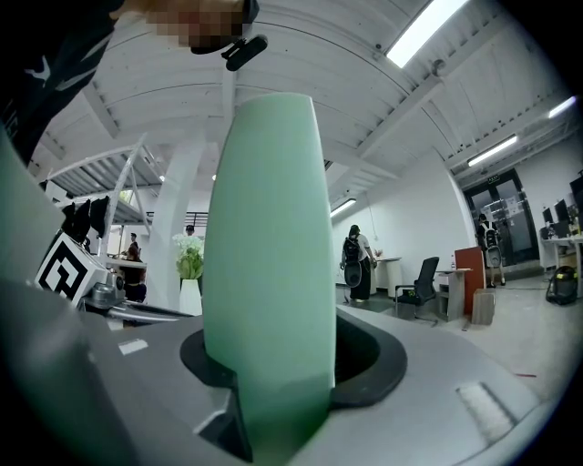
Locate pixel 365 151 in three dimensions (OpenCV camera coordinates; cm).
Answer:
(113.7, -127.7, 176.6)

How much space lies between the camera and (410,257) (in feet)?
6.757

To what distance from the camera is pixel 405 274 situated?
6.904 ft

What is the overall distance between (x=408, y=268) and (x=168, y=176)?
3719mm

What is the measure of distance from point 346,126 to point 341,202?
2423 millimetres

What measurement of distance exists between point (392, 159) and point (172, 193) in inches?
131.49

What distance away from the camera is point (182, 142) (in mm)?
1132

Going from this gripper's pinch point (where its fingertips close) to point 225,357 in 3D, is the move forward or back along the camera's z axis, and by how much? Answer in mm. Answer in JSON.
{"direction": "back", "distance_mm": 48}

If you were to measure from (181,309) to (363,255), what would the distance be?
2.456 metres

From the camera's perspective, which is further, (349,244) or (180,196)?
(349,244)

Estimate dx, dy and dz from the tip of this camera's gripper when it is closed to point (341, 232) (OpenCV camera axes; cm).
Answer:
(151.6, -12.8, 391.9)

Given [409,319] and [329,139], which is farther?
[329,139]

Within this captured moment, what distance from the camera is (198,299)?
1.236ft

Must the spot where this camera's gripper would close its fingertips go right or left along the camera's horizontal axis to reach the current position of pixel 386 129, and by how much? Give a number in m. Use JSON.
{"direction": "right", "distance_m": 1.279}

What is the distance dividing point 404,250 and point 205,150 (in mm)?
4786

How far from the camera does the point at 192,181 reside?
50.63 inches

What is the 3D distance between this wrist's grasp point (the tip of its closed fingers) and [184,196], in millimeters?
1548

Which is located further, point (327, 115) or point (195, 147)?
point (327, 115)

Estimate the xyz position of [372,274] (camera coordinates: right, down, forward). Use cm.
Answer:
(167.6, 81.7, 256.3)

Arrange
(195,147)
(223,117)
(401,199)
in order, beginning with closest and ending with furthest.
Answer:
1. (195,147)
2. (223,117)
3. (401,199)

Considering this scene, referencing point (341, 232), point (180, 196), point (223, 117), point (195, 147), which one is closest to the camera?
point (180, 196)

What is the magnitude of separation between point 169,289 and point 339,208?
3.564 metres

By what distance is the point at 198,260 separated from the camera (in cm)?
37.5

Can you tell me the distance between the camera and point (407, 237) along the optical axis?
2.142 meters

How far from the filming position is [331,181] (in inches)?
106.25

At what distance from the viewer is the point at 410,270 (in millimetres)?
2029

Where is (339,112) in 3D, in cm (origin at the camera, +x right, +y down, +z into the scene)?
(61.9, -158.0, 137.2)
